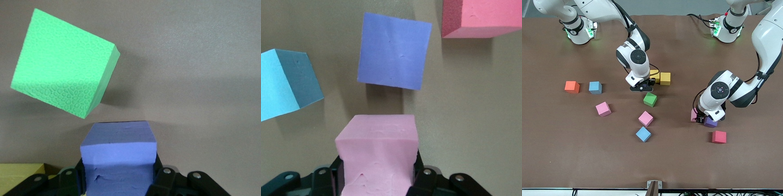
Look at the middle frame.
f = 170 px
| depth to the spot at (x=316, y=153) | 9.3 in. |
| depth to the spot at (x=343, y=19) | 8.1 in. |
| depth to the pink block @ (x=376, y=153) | 5.0 in. |
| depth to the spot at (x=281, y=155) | 9.3 in. |
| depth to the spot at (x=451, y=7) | 6.8 in. |
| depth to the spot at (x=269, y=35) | 8.2 in. |
